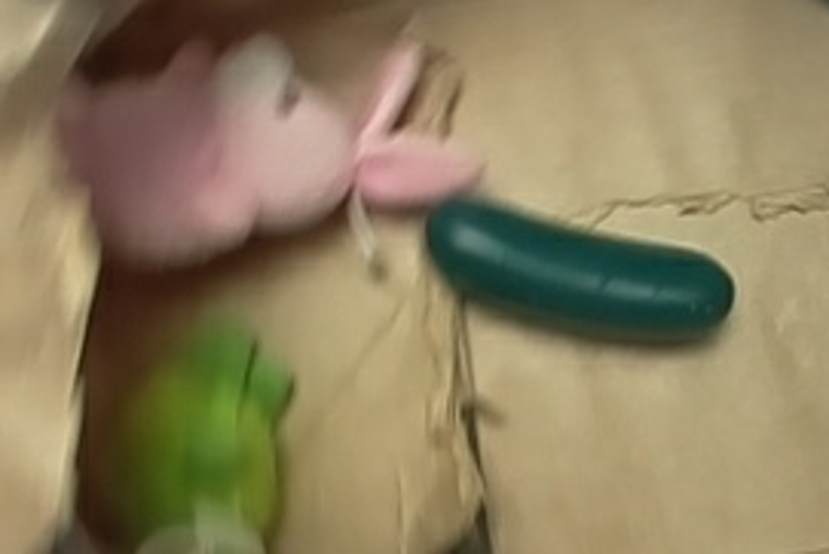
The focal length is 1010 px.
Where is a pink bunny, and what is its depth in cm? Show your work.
Location: (194, 157)
Endpoints: (243, 43), (289, 230)
Apparent size = √((289 − 243)² + (230 − 43)²) = 193 px
Actual size ≈ 4.3 cm
Depth = focal length × actual size / apparent size = 1010 × 4.3 / 193 = 22.5 cm
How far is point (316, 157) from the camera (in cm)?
22.8
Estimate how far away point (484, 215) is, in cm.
23.4
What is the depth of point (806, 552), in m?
0.246
